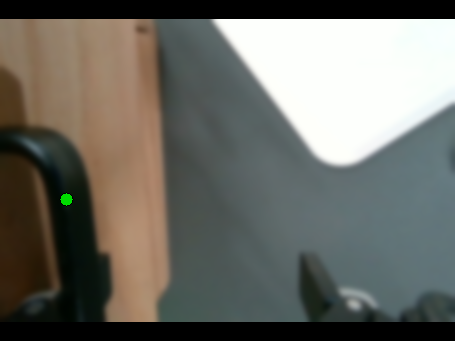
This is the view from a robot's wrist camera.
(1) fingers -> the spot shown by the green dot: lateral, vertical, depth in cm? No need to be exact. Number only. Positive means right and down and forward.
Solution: [-4, -4, -5]
